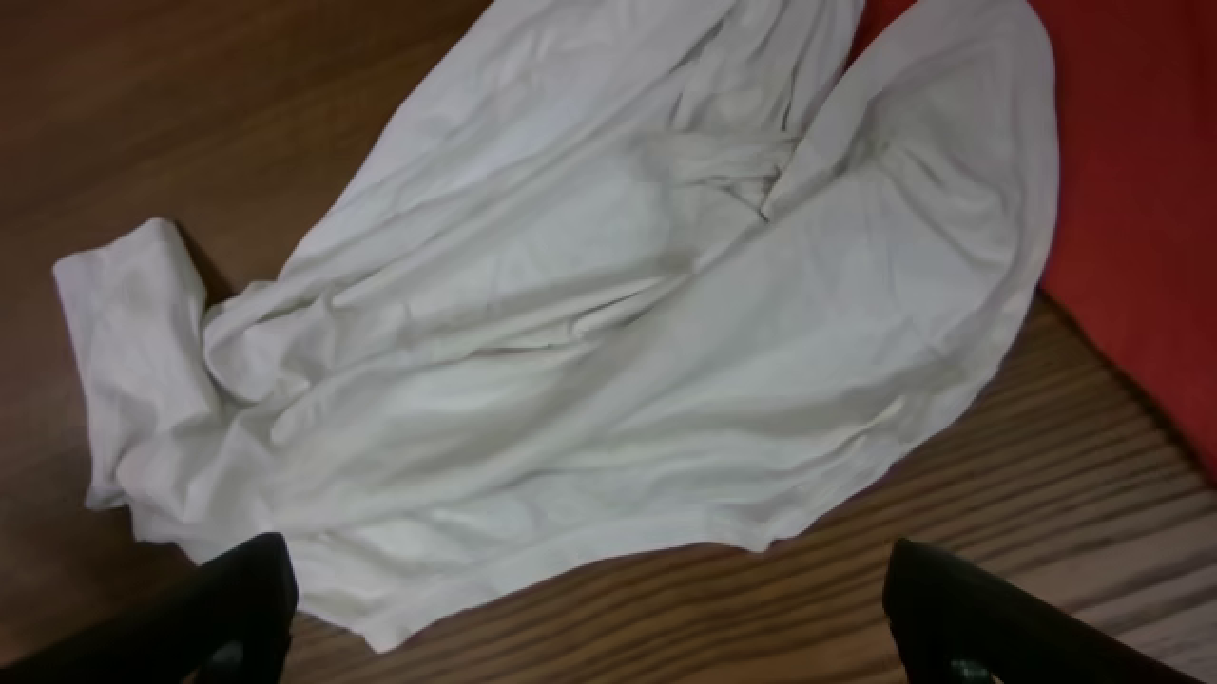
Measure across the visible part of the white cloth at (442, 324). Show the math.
Real size ≈ 52.4 cm
Edge pixels: (90, 418), (1055, 161)
Size in pixels = √((1055 − 90)² + (418 − 161)²) = 999 px
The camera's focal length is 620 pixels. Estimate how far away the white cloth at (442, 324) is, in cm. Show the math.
Depth = focal length × real size ÷ size in pixels = 620 × 52.4 ÷ 999 = 32.5 cm
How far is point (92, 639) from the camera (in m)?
0.062
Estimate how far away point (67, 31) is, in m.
0.394
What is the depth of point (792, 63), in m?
0.330
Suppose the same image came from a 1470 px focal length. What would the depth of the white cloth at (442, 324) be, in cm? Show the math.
Depth = focal length × real size ÷ size in pixels = 1470 × 52.4 ÷ 999 = 77.1 cm
